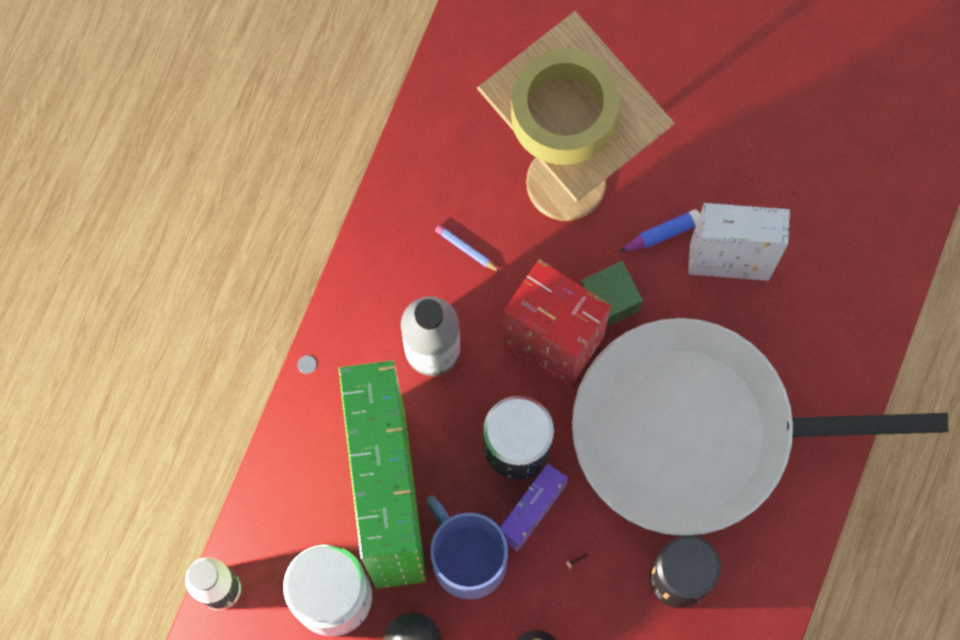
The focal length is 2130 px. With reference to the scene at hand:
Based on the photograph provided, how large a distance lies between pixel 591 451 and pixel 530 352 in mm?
128

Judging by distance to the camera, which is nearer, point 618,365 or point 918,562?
point 618,365

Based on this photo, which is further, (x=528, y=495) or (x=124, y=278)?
(x=124, y=278)

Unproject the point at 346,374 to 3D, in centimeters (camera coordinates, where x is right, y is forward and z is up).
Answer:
(-13.1, 208.8, -5.3)

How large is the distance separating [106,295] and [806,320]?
1.17 metres

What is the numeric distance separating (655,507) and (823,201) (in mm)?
403

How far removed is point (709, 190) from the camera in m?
2.43

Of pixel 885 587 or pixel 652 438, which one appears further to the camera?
pixel 885 587

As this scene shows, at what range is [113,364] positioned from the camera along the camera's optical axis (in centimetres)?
309.6

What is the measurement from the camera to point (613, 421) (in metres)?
2.36

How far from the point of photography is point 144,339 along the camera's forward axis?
310.4 centimetres

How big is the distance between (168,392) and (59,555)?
27.9 centimetres

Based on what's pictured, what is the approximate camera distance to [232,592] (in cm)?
227.1

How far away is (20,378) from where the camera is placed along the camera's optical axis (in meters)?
3.09

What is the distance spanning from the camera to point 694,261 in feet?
7.70

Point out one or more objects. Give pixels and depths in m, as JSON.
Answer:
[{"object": "jar", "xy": [328, 590], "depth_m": 2.193}, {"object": "box", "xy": [382, 474], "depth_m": 2.065}]

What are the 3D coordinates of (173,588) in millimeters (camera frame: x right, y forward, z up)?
(-435, 3023, -381)

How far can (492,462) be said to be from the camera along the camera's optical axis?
231.2 centimetres
